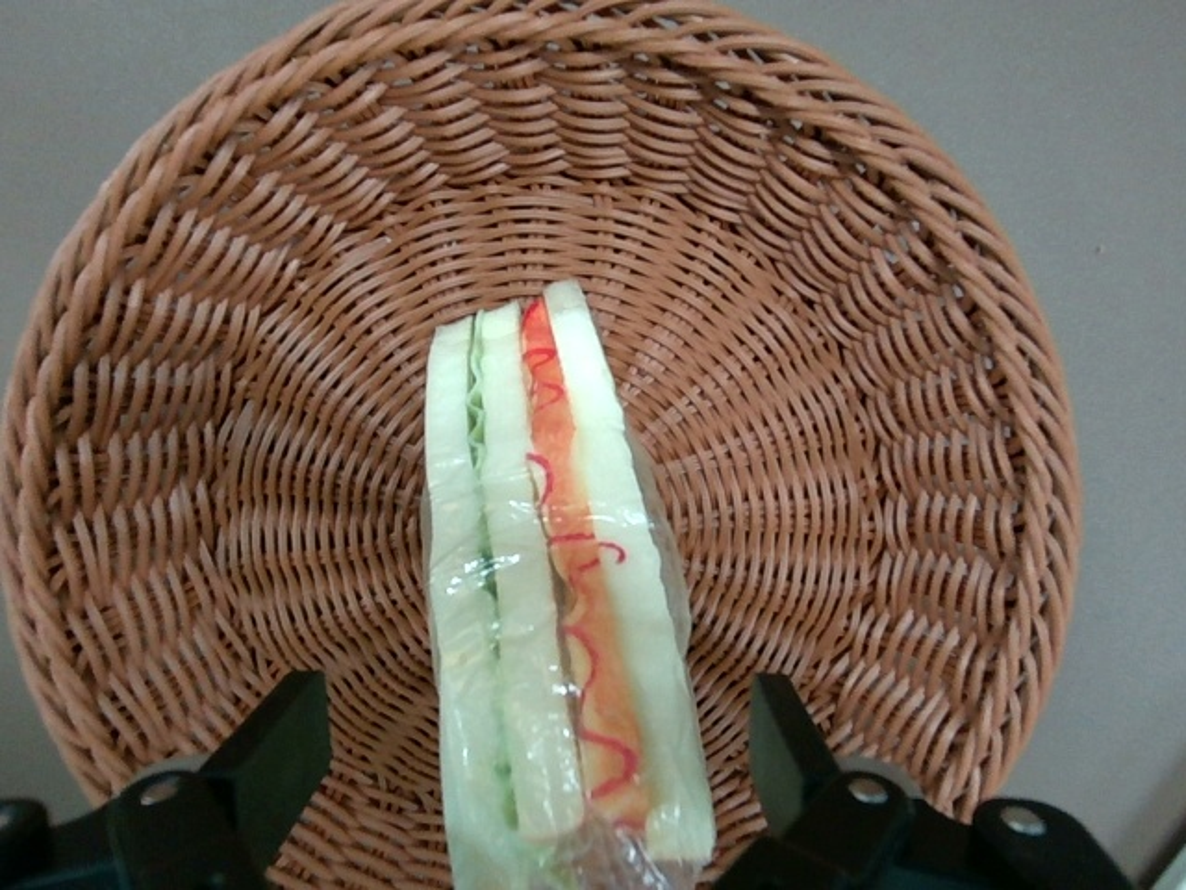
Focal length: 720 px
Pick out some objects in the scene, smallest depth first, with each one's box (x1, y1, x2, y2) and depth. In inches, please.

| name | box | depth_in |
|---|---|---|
| wrapped sandwich | [424, 282, 715, 890] | 5.2 |
| brown wicker basket | [0, 0, 1079, 886] | 9.1 |

